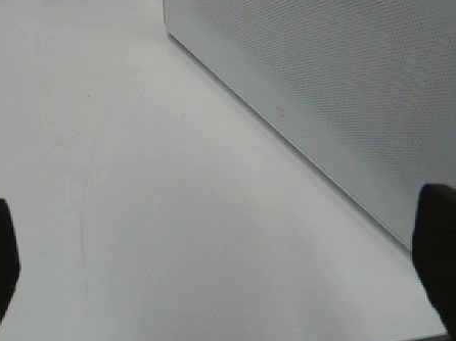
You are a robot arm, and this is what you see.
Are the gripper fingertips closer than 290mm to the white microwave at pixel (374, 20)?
yes
